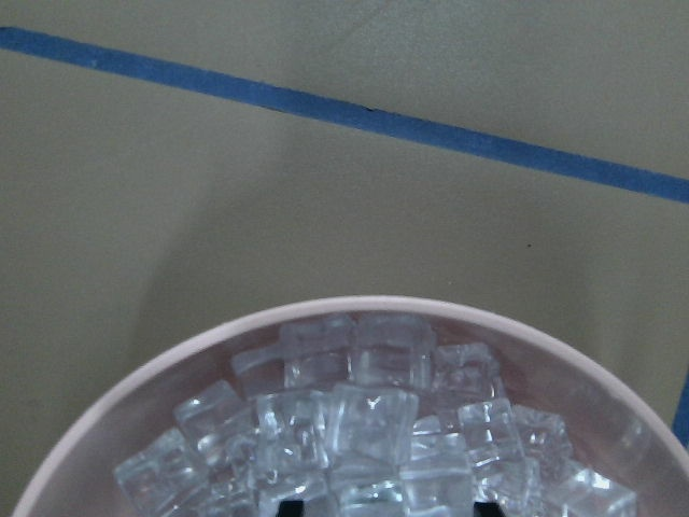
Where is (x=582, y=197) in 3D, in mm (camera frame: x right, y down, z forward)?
(104, -26, 219)

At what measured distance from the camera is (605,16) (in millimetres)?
213

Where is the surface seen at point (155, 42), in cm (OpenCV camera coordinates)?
(-8.1, -9.1, 21.2)

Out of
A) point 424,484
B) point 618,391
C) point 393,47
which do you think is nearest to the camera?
point 618,391

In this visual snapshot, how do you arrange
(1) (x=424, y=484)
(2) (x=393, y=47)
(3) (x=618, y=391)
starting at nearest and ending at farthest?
(3) (x=618, y=391)
(1) (x=424, y=484)
(2) (x=393, y=47)

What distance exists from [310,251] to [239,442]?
84 mm

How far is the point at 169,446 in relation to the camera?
0.575 ft

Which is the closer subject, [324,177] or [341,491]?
[341,491]

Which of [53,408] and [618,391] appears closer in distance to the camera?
[618,391]

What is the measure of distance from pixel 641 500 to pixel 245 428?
130 millimetres

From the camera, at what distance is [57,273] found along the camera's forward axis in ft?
0.72

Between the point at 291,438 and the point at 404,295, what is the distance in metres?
0.09

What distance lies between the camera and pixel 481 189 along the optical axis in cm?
21.8

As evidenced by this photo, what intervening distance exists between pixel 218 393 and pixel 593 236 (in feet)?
0.56

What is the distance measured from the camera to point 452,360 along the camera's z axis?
16.9 cm

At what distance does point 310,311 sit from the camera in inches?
4.80

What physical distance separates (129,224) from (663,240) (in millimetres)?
236

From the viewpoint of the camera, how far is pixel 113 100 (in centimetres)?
21.4

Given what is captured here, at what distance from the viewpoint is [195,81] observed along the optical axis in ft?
0.70

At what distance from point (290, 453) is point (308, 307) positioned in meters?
0.07

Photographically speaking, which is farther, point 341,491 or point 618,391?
point 341,491

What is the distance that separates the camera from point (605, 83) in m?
0.21

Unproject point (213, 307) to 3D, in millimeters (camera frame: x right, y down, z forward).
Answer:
(-59, 23, 221)
